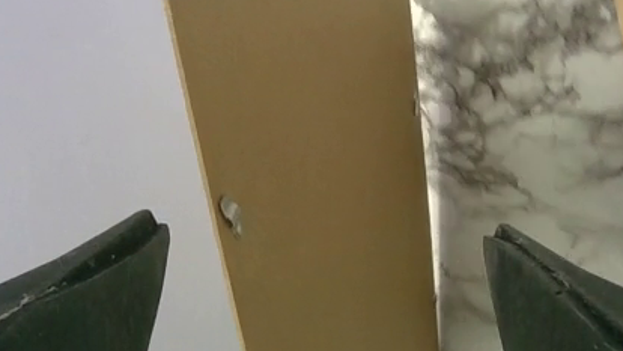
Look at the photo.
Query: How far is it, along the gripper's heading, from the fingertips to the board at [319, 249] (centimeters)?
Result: Something like 9.2 centimeters.
